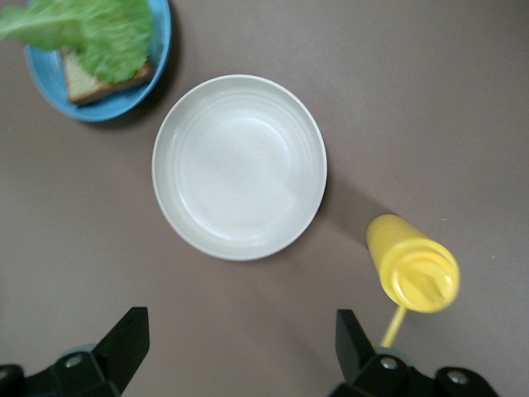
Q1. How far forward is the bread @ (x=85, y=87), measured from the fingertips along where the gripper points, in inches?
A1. About 9.4 in.

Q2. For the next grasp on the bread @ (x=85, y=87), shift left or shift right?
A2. Left.

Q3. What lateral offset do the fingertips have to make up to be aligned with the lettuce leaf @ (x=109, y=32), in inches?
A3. 6.3 in to the left.

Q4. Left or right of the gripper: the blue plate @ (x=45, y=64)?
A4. Left.

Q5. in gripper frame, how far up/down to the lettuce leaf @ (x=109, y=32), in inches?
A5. 8.7 in up.

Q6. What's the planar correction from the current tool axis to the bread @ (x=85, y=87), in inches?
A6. 8.0 in to the left, then 6.6 in up.

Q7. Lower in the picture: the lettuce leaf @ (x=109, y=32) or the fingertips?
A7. The fingertips.

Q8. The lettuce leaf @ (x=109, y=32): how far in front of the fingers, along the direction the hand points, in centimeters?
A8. About 21.5 cm.

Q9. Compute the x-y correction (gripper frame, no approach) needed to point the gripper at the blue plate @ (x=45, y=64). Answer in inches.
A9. 10.3 in to the left, then 7.9 in up.

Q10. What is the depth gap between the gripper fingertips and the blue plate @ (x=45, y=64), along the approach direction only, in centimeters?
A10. About 25.8 cm.

